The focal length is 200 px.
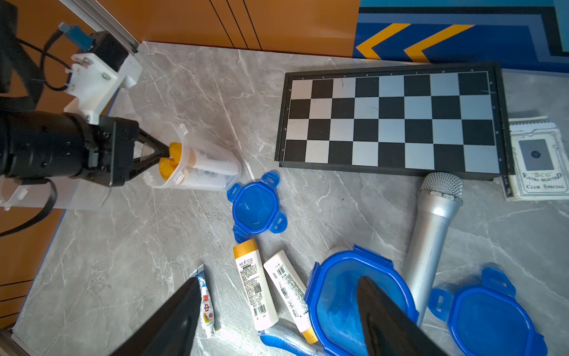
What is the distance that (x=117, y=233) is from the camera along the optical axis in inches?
16.57

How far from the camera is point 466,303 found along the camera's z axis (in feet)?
0.825

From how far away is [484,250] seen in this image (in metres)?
0.270

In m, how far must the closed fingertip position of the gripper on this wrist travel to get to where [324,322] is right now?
0.110

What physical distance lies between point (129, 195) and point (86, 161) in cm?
28.1

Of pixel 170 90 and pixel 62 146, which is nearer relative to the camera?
pixel 62 146

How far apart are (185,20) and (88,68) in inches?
12.60

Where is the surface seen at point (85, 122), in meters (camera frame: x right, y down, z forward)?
(-0.197, -0.048, 0.203)

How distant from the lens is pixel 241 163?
0.388 metres

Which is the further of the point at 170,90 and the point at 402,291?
the point at 170,90

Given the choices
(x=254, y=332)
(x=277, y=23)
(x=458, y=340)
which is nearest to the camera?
(x=458, y=340)

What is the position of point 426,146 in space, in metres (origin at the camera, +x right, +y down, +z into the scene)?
(0.210, -0.035, 0.282)

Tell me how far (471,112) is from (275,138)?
11.58 inches

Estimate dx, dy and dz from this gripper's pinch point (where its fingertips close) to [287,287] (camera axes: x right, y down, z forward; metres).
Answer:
(0.013, 0.106, 0.198)

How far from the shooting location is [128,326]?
0.368 metres

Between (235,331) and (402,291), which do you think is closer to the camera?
(402,291)

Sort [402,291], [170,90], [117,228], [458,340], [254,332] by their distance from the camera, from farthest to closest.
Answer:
[170,90]
[117,228]
[254,332]
[458,340]
[402,291]

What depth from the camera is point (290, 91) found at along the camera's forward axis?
13.99 inches

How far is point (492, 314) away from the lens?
0.244 metres

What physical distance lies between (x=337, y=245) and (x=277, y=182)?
0.137 metres

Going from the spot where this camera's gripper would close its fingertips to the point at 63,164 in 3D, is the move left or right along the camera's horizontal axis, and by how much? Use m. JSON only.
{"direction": "left", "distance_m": 0.196}

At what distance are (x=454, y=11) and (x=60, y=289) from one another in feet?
2.808

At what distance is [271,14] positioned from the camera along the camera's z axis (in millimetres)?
372

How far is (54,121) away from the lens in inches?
6.99

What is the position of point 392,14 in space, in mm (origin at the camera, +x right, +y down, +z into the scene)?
(180, -231, 311)

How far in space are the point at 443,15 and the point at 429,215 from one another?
0.892 ft

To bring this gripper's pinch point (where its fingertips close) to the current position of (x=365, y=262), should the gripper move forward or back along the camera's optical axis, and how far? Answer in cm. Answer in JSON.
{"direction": "forward", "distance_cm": 7.8}
